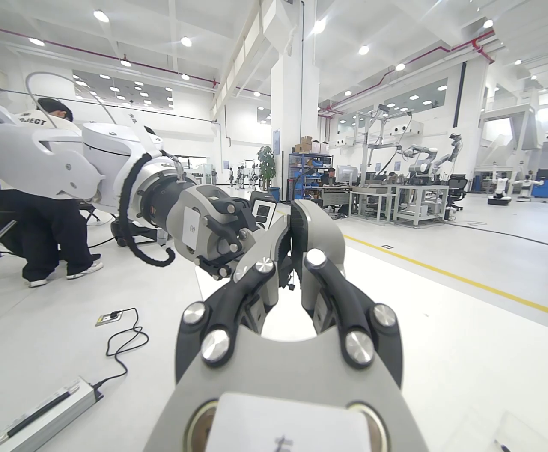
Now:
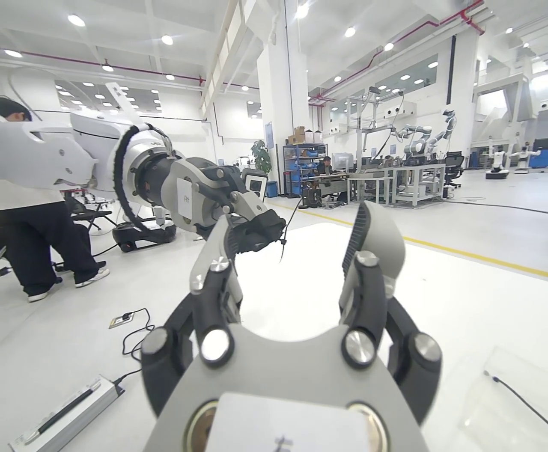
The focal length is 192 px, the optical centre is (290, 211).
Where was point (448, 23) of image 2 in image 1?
[459, 50]
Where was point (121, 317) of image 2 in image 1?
[109, 315]
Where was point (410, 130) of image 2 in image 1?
[416, 150]
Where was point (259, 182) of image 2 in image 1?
[267, 207]
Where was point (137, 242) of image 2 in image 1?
[134, 237]
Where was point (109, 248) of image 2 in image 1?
[105, 241]
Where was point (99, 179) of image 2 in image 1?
[104, 195]
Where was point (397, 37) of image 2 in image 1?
[409, 59]
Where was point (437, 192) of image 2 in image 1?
[438, 213]
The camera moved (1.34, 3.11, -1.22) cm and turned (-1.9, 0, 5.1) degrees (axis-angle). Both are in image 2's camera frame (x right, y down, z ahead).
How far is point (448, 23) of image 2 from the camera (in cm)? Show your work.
In image 1: (459, 50)
Lens distortion: small
With the camera's turn undone = (459, 50) rotated by (1.9, 0, -5.1) degrees = (448, 24)
Shift in y = 24 - 23 = 1 px, too small to triangulate
Depth: about 527.3 cm
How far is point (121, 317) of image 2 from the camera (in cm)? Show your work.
In image 1: (109, 315)
Lens distortion: small
With the camera's turn undone = (109, 315) rotated by (1.9, 0, -5.1) degrees = (122, 322)
Shift in y = 322 - 317 = 5 px, too small to triangulate
Depth: about 133.5 cm
